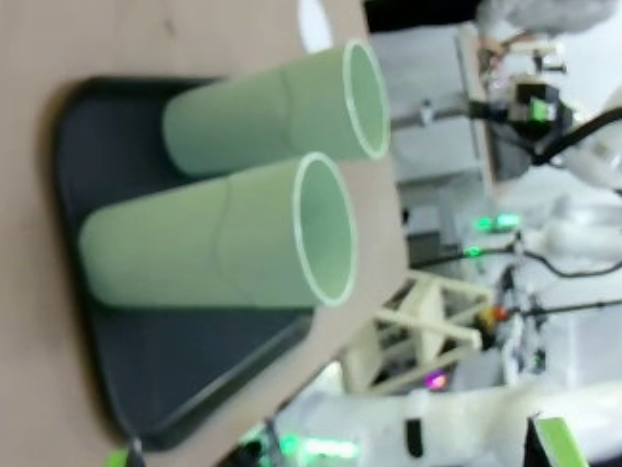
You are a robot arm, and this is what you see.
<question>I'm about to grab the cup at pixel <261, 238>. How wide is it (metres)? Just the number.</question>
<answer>0.074</answer>
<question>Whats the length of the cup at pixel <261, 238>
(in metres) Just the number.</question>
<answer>0.173</answer>
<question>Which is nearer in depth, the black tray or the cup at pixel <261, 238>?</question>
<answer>cup</answer>
